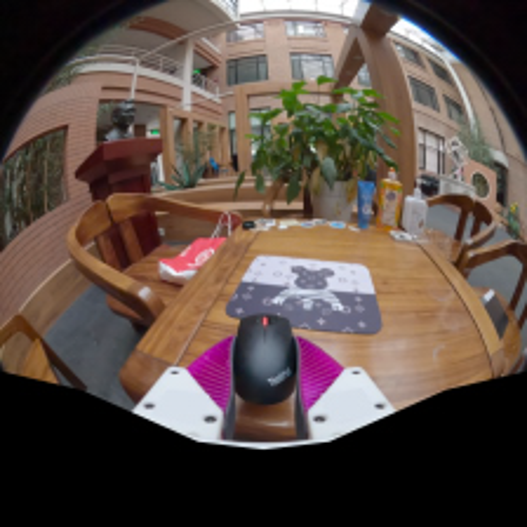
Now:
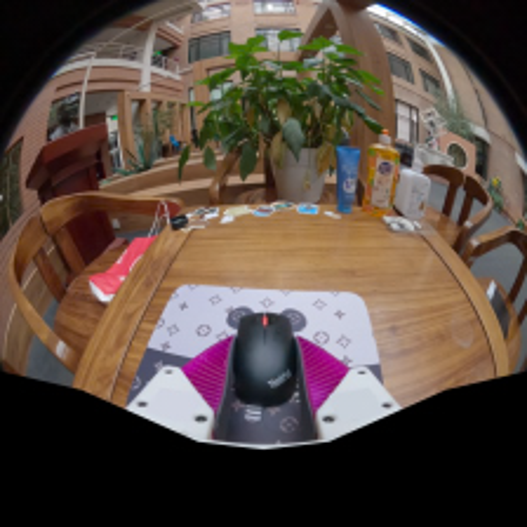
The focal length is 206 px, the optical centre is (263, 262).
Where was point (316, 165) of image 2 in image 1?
[346, 195]
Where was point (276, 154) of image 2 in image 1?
[315, 184]
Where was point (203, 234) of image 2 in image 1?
[267, 233]
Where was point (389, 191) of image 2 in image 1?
[394, 213]
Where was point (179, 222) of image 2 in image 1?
[249, 225]
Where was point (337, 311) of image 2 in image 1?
[352, 271]
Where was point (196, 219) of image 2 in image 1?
[261, 225]
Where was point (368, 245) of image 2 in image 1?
[375, 246]
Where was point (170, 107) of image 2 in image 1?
[210, 129]
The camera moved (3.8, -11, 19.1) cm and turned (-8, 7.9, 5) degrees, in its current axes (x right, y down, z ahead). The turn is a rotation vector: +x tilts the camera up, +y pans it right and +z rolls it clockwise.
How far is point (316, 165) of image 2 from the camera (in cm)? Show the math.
Same point in image 1: (346, 195)
Lens distortion: too large to triangulate
Estimated depth ≈ 77.7 cm
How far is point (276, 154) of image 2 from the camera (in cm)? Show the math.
Same point in image 1: (315, 184)
Lens distortion: too large to triangulate
Estimated depth ≈ 74.9 cm
